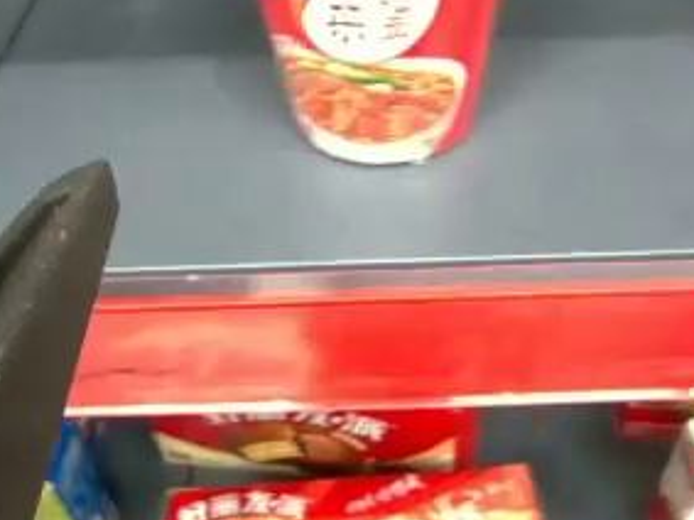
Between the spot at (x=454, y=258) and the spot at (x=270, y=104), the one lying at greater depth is the spot at (x=270, y=104).
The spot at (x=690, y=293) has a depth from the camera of 250 millimetres.
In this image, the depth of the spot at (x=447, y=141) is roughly 289 millimetres.
